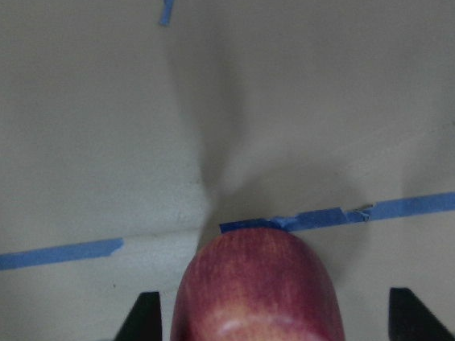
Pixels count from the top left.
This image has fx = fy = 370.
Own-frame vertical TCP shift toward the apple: Up
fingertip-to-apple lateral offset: Left: 7 millimeters
